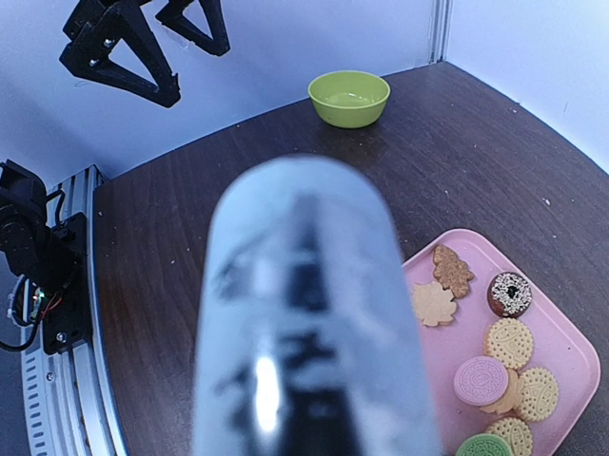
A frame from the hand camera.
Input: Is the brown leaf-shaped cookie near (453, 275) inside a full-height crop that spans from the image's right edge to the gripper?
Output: Yes.
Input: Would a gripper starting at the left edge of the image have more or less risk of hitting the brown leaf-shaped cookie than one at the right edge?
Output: Less.
